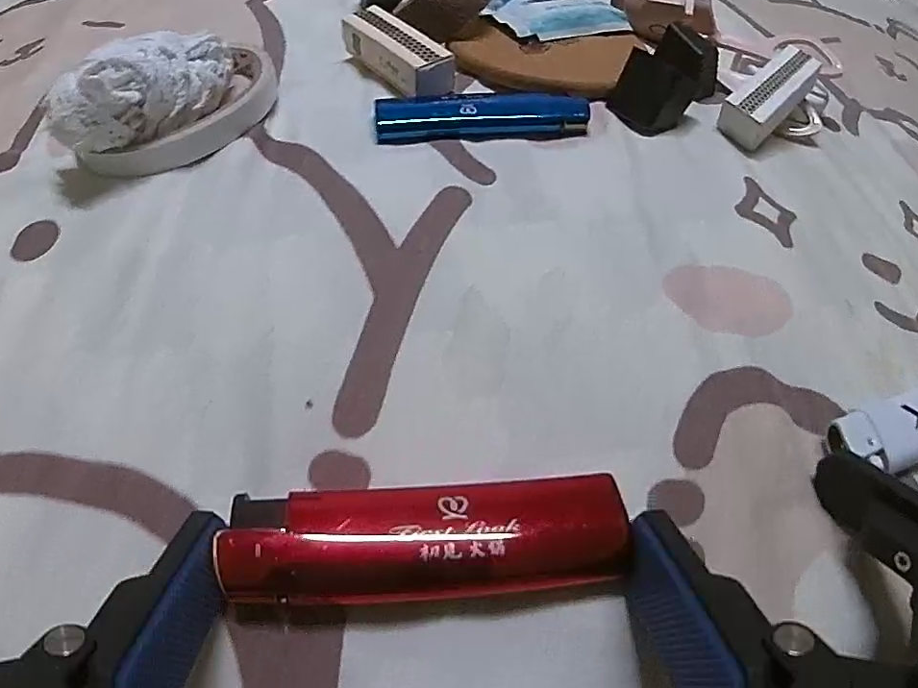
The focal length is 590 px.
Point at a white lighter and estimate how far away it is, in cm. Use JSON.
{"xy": [896, 434], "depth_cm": 12.3}
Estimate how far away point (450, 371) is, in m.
0.14
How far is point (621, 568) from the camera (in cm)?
10.9
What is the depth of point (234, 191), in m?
0.18
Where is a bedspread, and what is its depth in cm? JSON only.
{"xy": [324, 308], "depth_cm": 15.5}
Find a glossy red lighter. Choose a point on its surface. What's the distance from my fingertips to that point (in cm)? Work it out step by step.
Where the fingertips would meet: pixel (421, 516), depth ≈ 13.1 cm
Glossy red lighter: pixel (431, 543), depth ≈ 10.5 cm
Ahead = object depth − fingertip depth = 10.5 − 13.1 = -2.6 cm
Right of the fingertips ≈ 0.2 cm
Down from the fingertips ≈ -0.2 cm
Total distance = √(ahead² + right² + down²) = √((-2.6)² + 0.2² + (-0.2)²) = 2.6 cm
